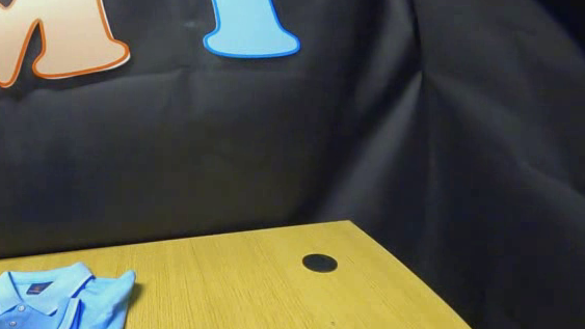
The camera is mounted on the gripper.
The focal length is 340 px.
Find the distance between point <431, 298> and the camera. Reply in plain English.
From where the picture was taken, point <431, 298> is about 42.4 cm away.
Find the distance between point <259, 206> and the camera. Reply in plain English.
From where the picture was taken, point <259, 206> is about 59.3 cm away.
Find the distance between point <241, 292> and the camera. Reply in plain English.
From where the picture was taken, point <241, 292> is about 39.7 cm away.
Find the distance between point <70, 214> and the camera. Reply in plain English.
From where the picture was taken, point <70, 214> is about 43.2 cm away.
